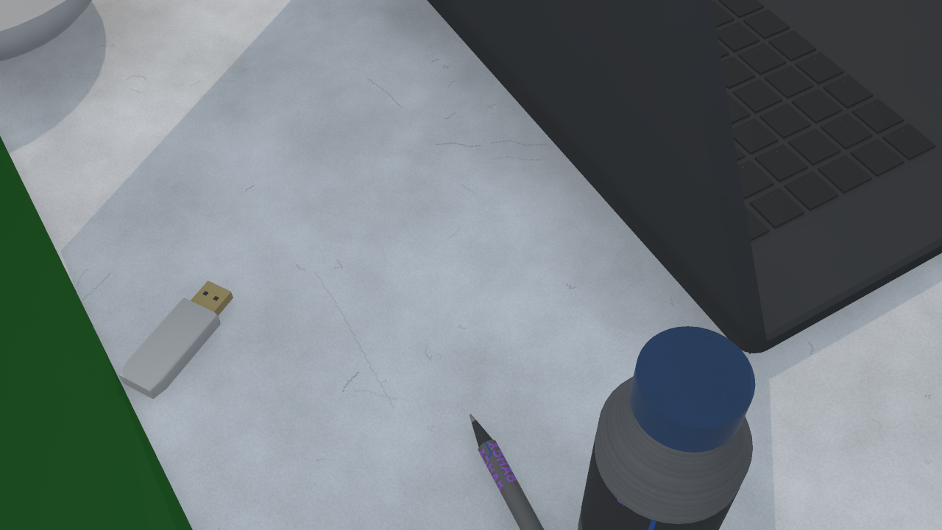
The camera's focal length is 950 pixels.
As the crow flies, the bottle at (673, 437) to the plug at (175, 341) is 0.21 m.
The camera is separated from the surface at (837, 157) by 0.42 m.
The bottle at (673, 437) has a depth from the camera of 0.24 m.
Of the plug at (175, 341) and the surface at (82, 169), the shallower in depth is the plug at (175, 341).
The distance from the camera to the surface at (742, 157) is 0.42 m.
The image puts the surface at (784, 332) at a depth of 0.36 m.
The Euclidean distance from the surface at (82, 169) to the surface at (653, 239) measures 0.26 m.
